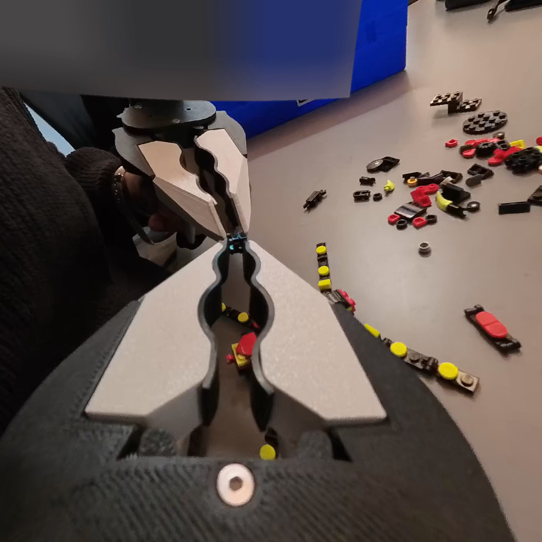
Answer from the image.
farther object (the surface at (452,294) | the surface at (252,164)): the surface at (252,164)
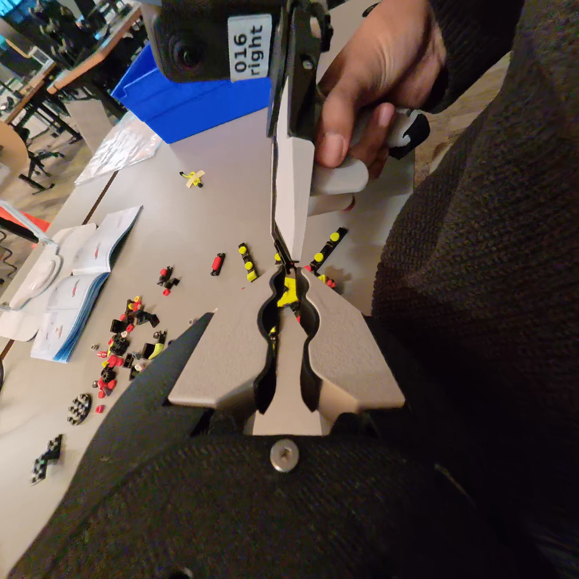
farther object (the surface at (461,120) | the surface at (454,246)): the surface at (461,120)
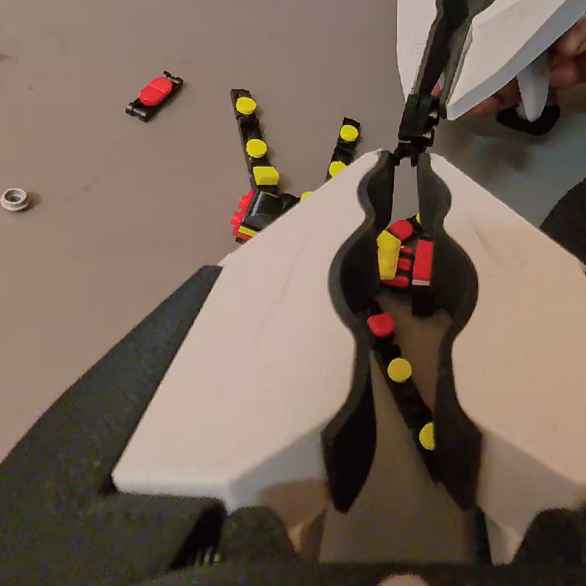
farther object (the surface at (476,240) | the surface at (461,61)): the surface at (461,61)
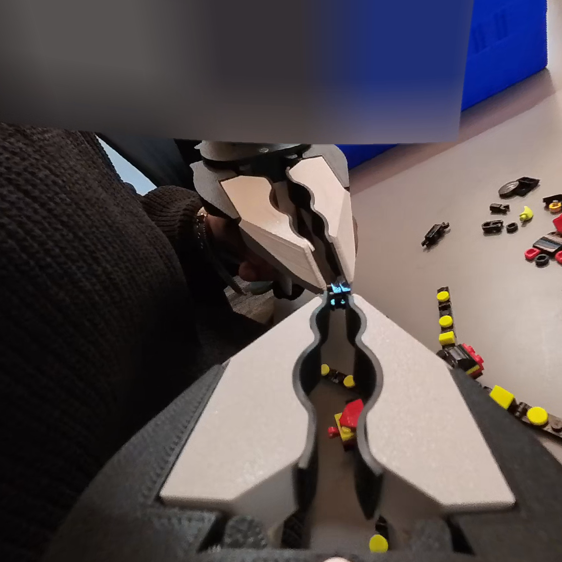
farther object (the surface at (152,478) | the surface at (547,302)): the surface at (547,302)
